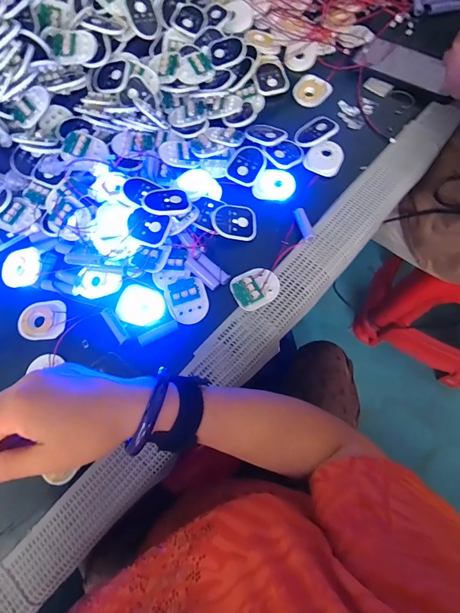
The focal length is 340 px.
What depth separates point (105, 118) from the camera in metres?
0.48

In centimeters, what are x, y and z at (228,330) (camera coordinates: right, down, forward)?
(-0.2, 2.9, 40.9)

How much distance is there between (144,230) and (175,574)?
34.3cm

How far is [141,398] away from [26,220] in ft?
1.19

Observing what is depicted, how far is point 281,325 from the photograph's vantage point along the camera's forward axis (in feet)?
1.35

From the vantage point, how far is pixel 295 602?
0.20 meters

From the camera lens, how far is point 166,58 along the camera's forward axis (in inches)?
20.70

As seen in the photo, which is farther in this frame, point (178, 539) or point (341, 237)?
point (341, 237)

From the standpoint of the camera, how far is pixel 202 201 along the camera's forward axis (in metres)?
0.45

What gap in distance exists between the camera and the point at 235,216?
0.45 meters

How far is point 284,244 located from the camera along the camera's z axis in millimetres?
442

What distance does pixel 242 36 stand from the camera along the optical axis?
0.55 metres

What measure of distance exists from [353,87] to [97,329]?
0.52m

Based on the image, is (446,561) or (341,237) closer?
(446,561)

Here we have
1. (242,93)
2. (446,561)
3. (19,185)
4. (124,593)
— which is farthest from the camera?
(242,93)

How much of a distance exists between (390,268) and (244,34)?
72.7 cm

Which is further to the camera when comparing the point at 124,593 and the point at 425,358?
the point at 425,358

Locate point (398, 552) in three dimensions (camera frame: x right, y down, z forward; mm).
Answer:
(98, 144, 197)

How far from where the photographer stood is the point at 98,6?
520mm

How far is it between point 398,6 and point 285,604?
2.606 feet

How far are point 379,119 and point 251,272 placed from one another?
0.32m

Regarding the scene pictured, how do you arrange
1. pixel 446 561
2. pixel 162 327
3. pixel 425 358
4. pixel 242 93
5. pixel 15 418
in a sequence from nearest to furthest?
1. pixel 446 561
2. pixel 15 418
3. pixel 162 327
4. pixel 242 93
5. pixel 425 358

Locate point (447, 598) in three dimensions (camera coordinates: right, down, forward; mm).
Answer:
(109, 145, 168)
